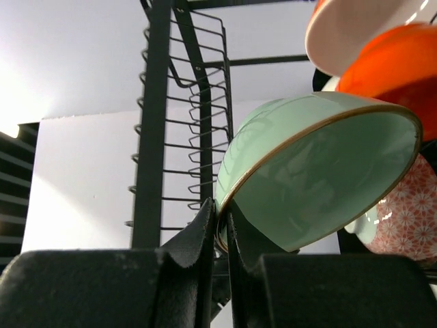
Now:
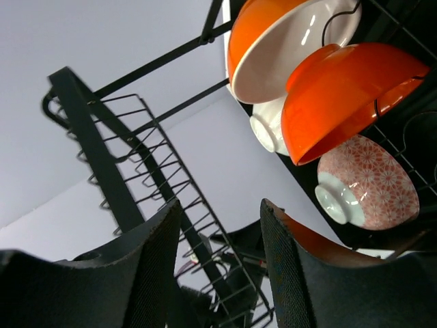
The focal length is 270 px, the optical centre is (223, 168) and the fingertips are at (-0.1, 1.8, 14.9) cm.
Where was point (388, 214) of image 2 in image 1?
[402, 241]
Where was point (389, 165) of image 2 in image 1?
[431, 189]
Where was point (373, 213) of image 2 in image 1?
[386, 232]
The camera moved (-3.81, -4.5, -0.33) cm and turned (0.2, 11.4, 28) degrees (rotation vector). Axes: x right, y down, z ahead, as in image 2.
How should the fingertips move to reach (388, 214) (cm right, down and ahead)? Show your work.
Match in image 1: (402, 241)
Lens distortion: small
Without the rotation = (402, 241) rotated by (-0.2, -11.4, -28) degrees = (346, 163)
Disparity in y = 163 - 214 = -51 px
Pixels from centre = 163 - 168 = -5 px
Depth = (focal length * move down - pixels from centre * move ahead) / disparity = (270 * (-4.5) - (-5) * (-0.33)) / (-51) = (-1215 - 1.65) / (-51) = -1216.65 / (-51) = 23.9 cm
Right of the camera ≈ 14.8 cm
Down from the camera ≈ 4.2 cm
From the fingertips = (right, down, depth) - fingertips = (14.8, 4.2, 23.9) - (-0.1, 1.8, 14.9) = (14.9, 2.4, 9.0) cm
Between the fingers? no
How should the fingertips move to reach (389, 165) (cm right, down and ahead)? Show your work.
Match in image 1: (431, 189)
Lens distortion: small
Without the rotation = (431, 189) rotated by (-0.2, -11.4, -28) degrees = (345, 111)
Disparity in y = 111 - 165 = -54 px
Pixels from centre = 111 - 168 = -57 px
Depth = (focal length * move down - pixels from centre * move ahead) / disparity = (270 * (-4.5) - (-57) * (-0.33)) / (-54) = (-1215 - 18.81) / (-54) = -1233.81 / (-54) = 22.8 cm
Right of the camera ≈ 14.2 cm
Down from the camera ≈ -0.3 cm
From the fingertips = (right, down, depth) - fingertips = (14.2, -0.3, 22.8) - (-0.1, 1.8, 14.9) = (14.3, -2.1, 7.9) cm
Between the fingers? no
